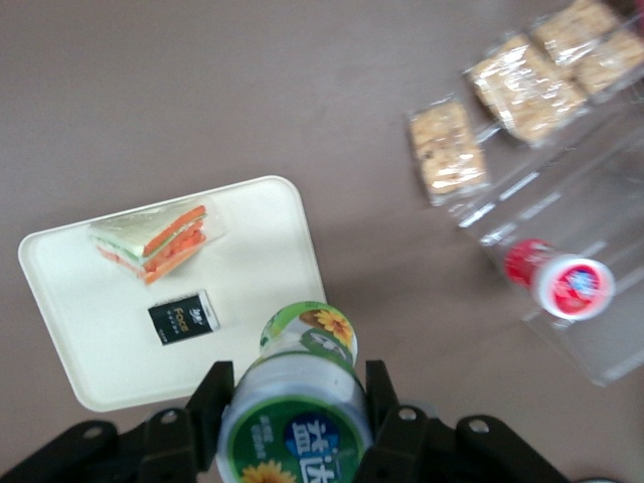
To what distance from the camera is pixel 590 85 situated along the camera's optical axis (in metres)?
0.397

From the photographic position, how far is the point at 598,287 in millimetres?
319

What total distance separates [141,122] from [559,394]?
65.9 centimetres

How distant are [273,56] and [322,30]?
6.4 centimetres

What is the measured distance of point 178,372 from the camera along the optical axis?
0.545 m

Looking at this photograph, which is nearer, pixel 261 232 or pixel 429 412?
pixel 261 232

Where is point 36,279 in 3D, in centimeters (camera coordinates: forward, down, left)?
(52.5, 5.1, 39.6)

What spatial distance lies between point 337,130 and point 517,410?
1.491 feet

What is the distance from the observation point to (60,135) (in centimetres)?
48.4

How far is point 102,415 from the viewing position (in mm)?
568

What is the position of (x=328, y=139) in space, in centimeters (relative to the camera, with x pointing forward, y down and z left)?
(46.9, -12.4, -0.2)

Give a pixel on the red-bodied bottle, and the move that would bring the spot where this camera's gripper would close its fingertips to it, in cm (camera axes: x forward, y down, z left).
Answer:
(559,283), offset (16.5, -1.9, -20.4)

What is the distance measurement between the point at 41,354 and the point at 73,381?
60 millimetres

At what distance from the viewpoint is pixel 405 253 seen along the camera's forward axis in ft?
1.625

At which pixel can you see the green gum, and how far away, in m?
(298, 404), 0.123 m

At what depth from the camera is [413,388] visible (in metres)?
0.537

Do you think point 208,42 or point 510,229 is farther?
point 510,229

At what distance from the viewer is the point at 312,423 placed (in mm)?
124

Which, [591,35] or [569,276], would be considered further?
[591,35]
